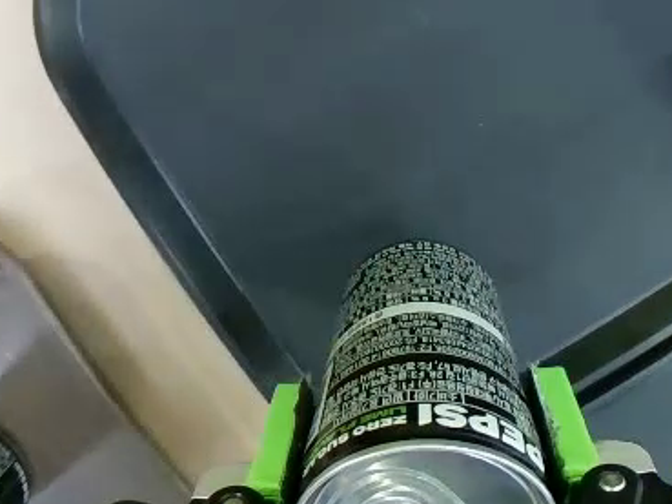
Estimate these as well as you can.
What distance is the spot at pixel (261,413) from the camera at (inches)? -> 10.6 inches
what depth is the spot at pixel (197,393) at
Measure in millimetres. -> 270 millimetres
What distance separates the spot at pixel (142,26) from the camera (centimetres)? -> 22.7 centimetres
